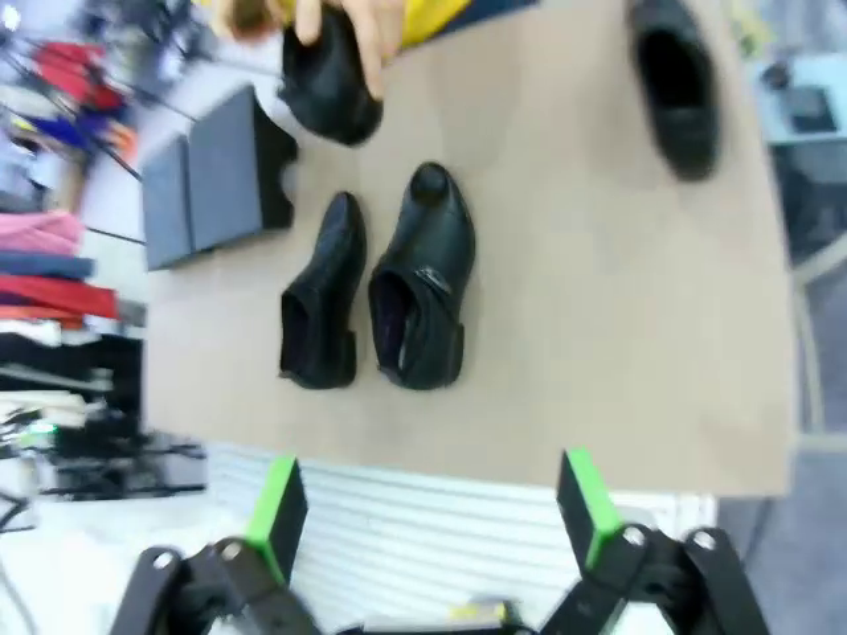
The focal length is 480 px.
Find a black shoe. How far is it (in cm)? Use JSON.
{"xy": [418, 281], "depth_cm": 48.2}
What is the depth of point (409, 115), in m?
0.627
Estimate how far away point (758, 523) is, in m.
0.963
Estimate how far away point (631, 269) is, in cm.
44.1
